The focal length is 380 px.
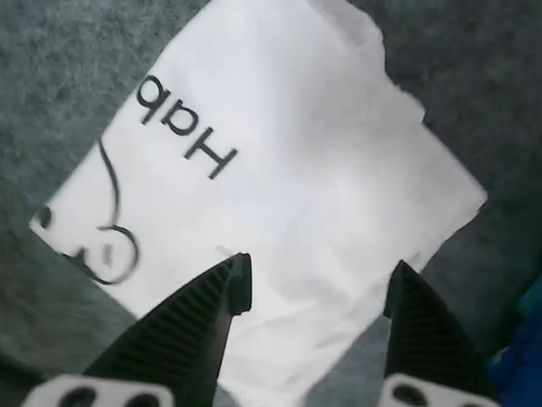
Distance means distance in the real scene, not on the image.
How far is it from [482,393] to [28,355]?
0.242m

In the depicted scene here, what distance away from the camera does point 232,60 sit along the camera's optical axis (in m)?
0.170

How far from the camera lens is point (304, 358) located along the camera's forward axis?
210 millimetres

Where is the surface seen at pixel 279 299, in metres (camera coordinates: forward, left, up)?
(0.201, 0.000, -0.050)

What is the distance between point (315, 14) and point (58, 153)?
0.448 ft

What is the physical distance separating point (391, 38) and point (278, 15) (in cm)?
4.9

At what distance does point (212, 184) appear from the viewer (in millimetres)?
186

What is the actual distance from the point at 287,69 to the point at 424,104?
6.3 centimetres

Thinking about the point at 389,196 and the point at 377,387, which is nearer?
the point at 389,196

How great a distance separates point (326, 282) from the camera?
0.645 ft

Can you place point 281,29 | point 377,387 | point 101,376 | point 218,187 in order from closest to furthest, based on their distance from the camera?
point 101,376 → point 281,29 → point 218,187 → point 377,387

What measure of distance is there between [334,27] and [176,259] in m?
0.134

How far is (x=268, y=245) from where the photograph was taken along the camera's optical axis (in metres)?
0.193

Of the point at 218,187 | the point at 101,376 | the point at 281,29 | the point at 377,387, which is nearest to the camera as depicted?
the point at 101,376

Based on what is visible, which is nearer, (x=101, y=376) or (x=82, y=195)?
(x=101, y=376)

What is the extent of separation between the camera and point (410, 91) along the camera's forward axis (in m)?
0.169

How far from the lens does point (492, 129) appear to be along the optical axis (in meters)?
0.171

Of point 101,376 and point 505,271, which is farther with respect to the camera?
point 505,271

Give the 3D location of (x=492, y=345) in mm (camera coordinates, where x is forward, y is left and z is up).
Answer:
(200, -112, -74)

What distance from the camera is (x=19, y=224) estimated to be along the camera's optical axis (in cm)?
19.8

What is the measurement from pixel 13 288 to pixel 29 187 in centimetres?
6.1

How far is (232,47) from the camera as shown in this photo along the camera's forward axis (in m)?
0.168

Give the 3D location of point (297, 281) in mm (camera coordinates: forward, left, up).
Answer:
(198, -9, -40)
